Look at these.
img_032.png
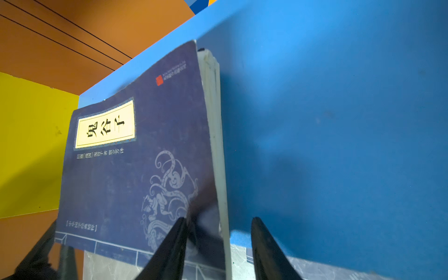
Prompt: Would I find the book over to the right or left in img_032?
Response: Left.

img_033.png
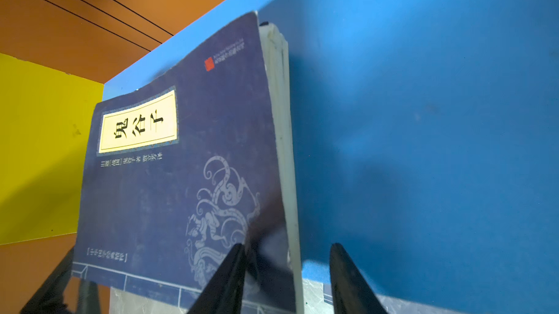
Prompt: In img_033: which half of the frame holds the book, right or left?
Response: Left.

